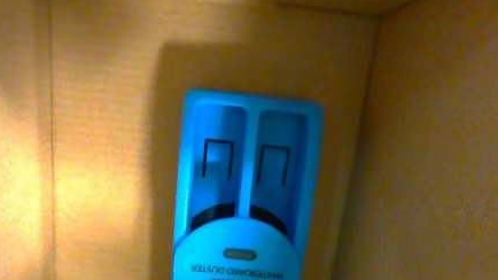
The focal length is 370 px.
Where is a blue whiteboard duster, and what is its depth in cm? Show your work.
Position in the image: (250, 134)
Edge pixels: (175, 229), (306, 241)
Size in pixels = sqrt((306 - 175)^2 + (241 - 229)^2) = 132 px
True size: about 5.0 cm
Distance = focal length * true size / size in pixels = 370 * 5.0 / 132 = 14.0 cm
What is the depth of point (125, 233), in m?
0.17
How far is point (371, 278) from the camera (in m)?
0.14
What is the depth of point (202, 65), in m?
0.15
